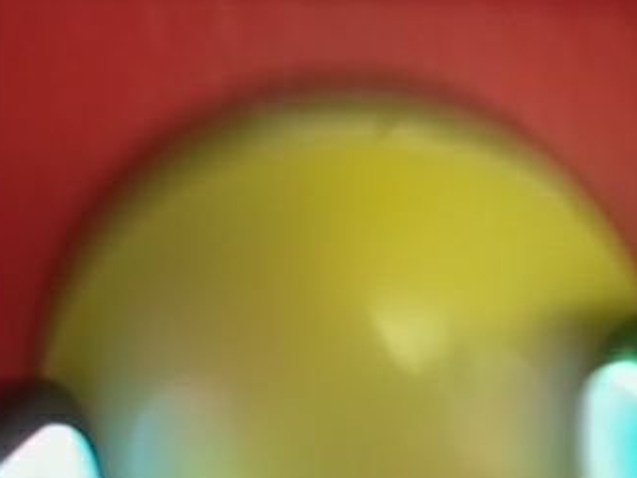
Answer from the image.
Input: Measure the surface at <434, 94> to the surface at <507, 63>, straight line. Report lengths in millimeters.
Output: 14 millimeters
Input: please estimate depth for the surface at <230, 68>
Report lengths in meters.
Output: 0.104 meters
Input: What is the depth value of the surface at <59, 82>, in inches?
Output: 4.0 inches
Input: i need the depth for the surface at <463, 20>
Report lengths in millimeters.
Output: 105 millimeters
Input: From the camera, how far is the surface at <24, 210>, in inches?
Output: 4.1 inches
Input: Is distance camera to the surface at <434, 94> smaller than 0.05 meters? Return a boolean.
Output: false
